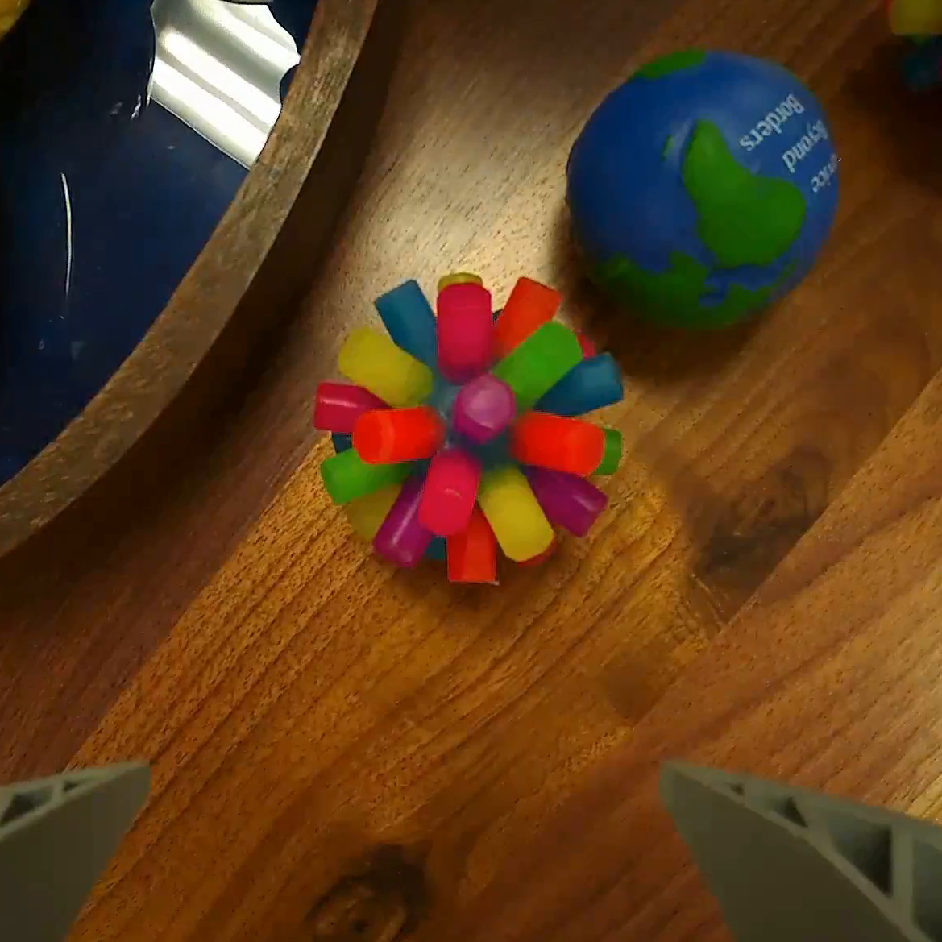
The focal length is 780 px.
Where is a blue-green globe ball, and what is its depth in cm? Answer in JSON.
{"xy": [699, 169], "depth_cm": 15.4}
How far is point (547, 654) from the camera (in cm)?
23.0
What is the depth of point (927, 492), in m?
0.22
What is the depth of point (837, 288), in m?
0.21
